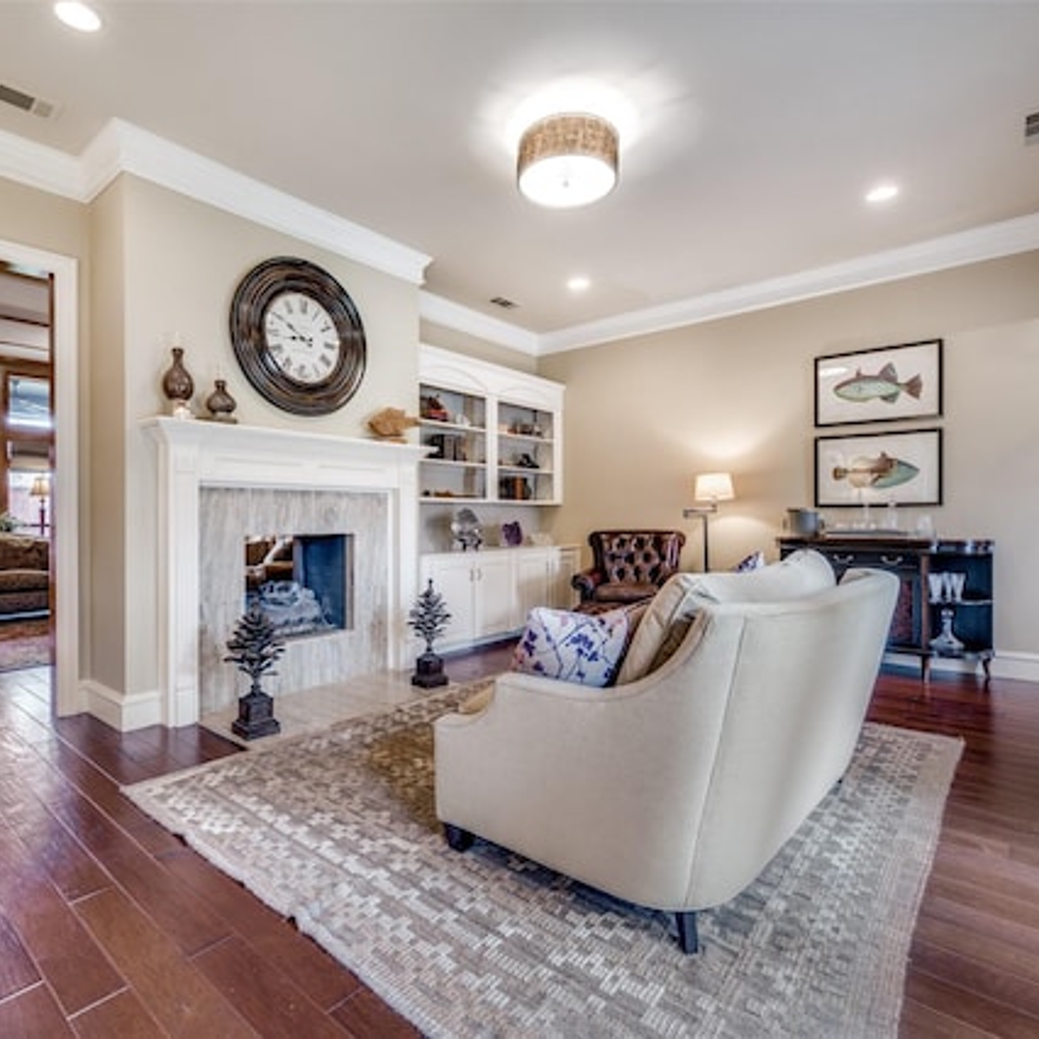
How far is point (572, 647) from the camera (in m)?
1.798
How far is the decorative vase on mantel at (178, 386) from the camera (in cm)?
324.0
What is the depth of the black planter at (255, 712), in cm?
314.1
